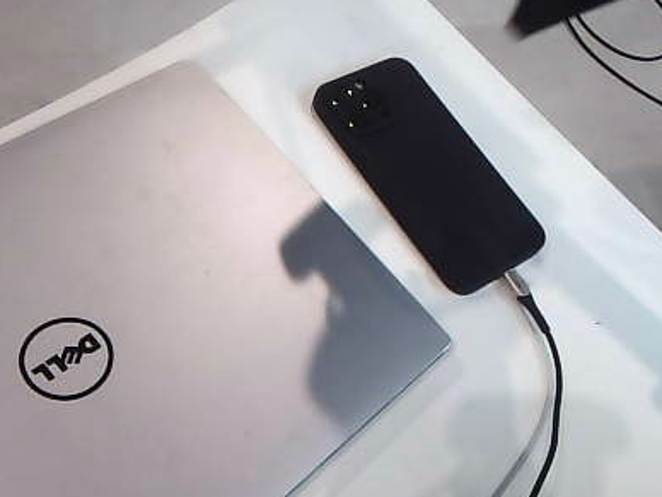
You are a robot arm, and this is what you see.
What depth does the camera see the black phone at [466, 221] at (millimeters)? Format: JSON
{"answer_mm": 472}
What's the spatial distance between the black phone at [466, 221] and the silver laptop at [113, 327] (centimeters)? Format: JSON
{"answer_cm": 21.8}
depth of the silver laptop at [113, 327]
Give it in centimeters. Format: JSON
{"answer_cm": 36.8}
